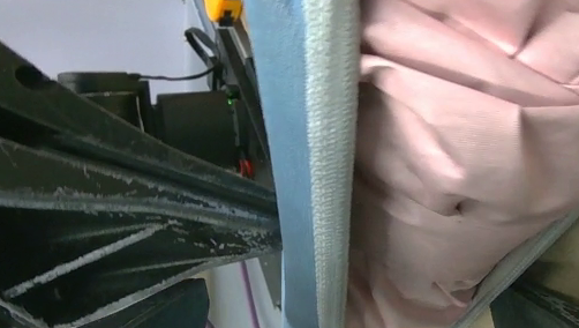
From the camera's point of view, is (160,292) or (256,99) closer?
(160,292)

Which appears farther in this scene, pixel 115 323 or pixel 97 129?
pixel 97 129

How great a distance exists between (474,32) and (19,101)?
0.11 m

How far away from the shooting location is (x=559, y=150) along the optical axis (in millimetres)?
73

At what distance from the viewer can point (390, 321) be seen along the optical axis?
11.3 centimetres

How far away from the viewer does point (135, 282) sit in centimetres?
16.3

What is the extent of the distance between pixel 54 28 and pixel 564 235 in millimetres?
619

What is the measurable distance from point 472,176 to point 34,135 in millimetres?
110

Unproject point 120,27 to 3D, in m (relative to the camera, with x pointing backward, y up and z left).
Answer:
(-0.632, 0.165, 0.201)

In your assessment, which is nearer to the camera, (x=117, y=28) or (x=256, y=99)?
(x=256, y=99)

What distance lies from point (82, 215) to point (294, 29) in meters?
0.10

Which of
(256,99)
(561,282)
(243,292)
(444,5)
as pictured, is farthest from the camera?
(243,292)

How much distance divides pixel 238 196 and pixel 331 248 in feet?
0.18

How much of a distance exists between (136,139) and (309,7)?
87 millimetres

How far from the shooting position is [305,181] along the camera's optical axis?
9.1cm

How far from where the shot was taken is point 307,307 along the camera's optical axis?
0.12 m

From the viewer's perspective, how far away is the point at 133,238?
151 millimetres

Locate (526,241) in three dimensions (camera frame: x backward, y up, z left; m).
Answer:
(-0.098, -0.016, -0.049)

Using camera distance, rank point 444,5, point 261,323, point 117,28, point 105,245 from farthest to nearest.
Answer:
point 117,28 → point 261,323 → point 105,245 → point 444,5

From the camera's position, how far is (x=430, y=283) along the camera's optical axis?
104 millimetres

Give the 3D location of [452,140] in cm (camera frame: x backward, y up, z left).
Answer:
(-7.5, 0.4, -2.5)

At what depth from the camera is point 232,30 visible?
16.75 inches

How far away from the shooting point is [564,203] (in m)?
0.08
